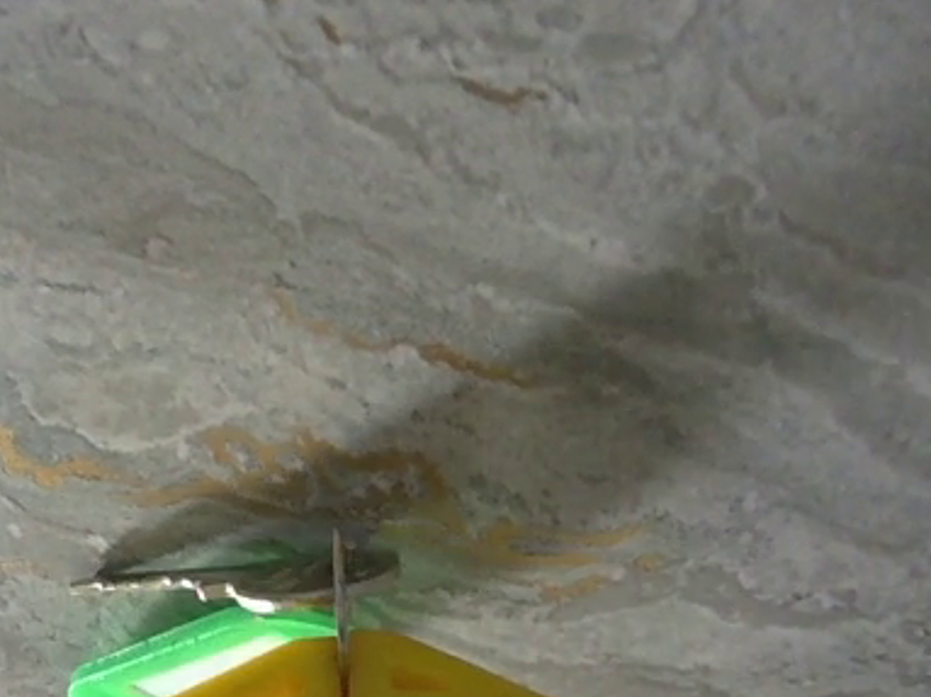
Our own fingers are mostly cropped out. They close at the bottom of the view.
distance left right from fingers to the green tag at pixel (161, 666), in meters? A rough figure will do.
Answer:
left 0.02 m
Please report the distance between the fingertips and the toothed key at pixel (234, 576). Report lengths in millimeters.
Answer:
about 24 mm
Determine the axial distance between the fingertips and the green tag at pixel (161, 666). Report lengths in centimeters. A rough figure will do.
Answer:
about 2 cm
